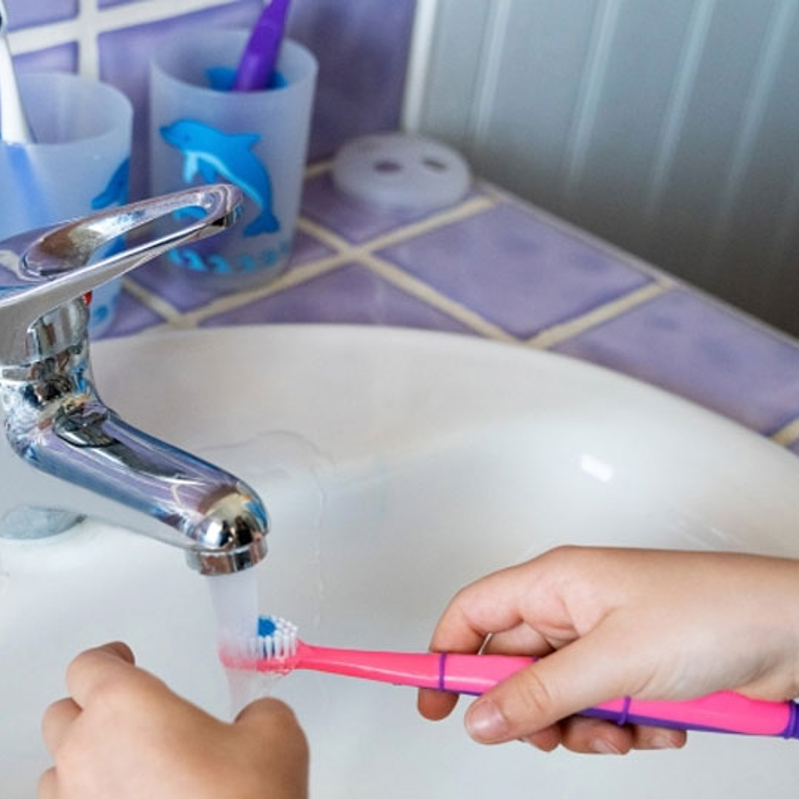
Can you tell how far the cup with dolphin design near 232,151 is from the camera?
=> 0.730 m.
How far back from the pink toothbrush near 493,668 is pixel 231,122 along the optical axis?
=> 0.156 m.
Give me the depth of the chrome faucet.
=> 0.585 m.
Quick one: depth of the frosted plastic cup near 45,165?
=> 0.666 m.
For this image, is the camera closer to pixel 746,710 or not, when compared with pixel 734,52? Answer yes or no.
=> Yes.
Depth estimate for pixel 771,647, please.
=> 0.567 m.
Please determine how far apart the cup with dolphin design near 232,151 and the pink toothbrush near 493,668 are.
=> 0.243 m.
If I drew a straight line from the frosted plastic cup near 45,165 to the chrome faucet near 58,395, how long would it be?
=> 0.115 m.
